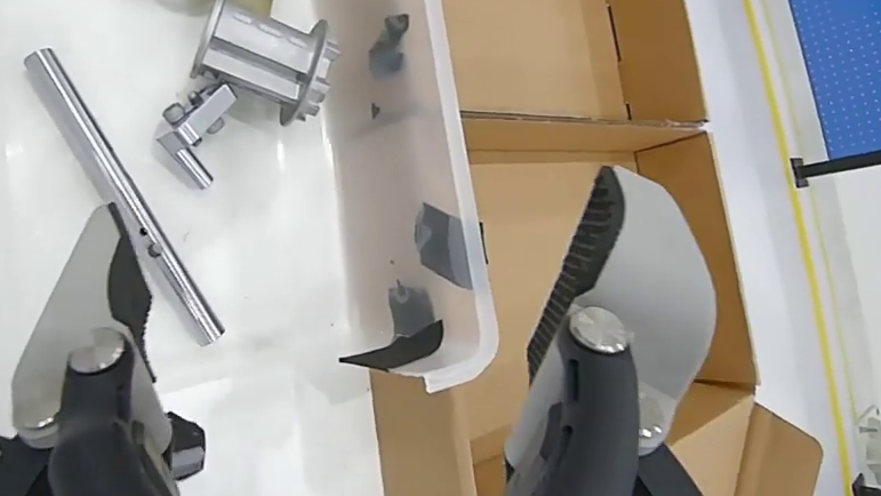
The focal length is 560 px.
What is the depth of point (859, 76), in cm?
227.0
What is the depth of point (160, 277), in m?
0.26
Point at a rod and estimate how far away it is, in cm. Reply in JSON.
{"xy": [83, 134], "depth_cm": 24.0}
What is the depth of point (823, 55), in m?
2.39
